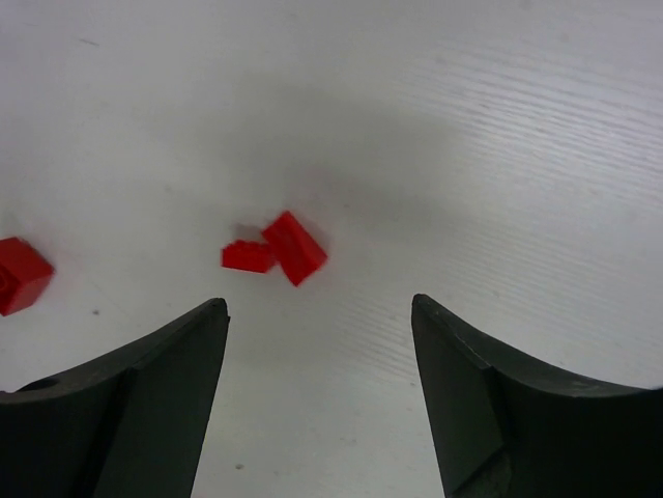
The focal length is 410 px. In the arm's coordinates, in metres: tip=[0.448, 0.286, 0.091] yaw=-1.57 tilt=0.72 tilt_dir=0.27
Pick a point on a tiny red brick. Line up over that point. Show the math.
Tiny red brick: at (26, 274)
Where the gripper would land: (349, 269)
Gap right in the picture ≈ -0.184 m
Gap up in the picture ≈ -0.006 m
Picture right, in the arm's axes = (cos(yaw), sin(yaw)) = (cos(-1.57), sin(-1.57)) = (0.001, -1.000)
Picture up, in the arm's axes = (-sin(yaw), cos(yaw)) = (1.000, 0.001)
Move = gap right * picture right + gap up * picture up = -0.184 * (0.001, -1.000) + (-0.006) * (1.000, 0.001) = (-0.006, 0.184) m
Goal = tip + move = (0.448, 0.286) + (-0.006, 0.184) = (0.442, 0.470) m
Distance to move = sqrt((-0.006)^2 + 0.184^2) = 0.184 m
Already lined up (within 0.02 m)? 0.184 >= 0.02, so no
